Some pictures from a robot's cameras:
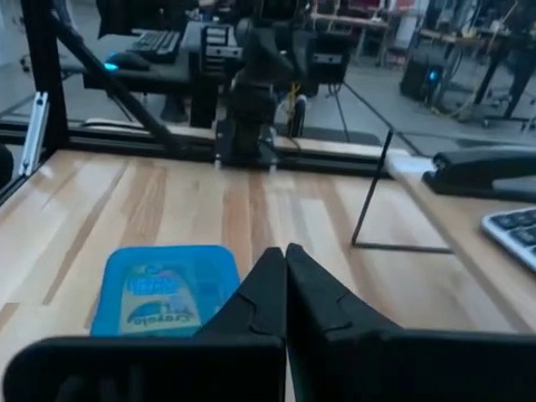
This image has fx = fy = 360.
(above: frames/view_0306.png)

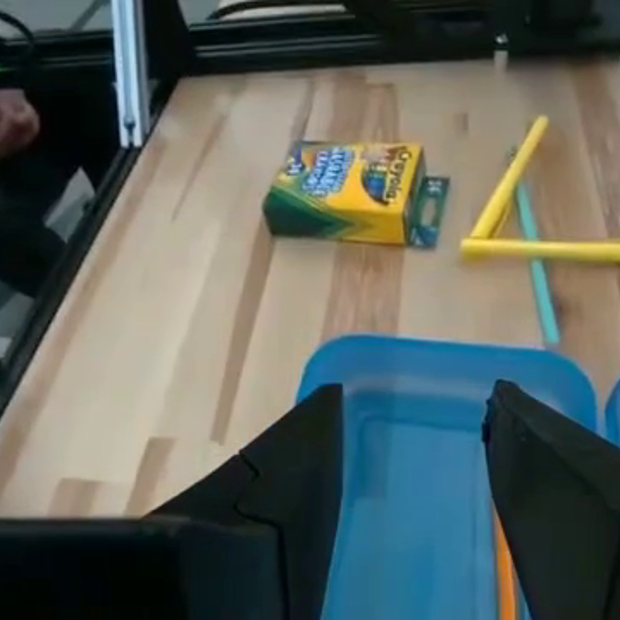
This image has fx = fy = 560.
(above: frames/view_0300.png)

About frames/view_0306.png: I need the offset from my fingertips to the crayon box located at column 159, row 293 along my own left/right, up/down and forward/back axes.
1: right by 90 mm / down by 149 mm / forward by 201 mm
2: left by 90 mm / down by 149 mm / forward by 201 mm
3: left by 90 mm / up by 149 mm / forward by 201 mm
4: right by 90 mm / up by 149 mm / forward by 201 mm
2
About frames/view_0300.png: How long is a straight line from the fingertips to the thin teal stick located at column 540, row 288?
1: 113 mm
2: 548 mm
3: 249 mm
3
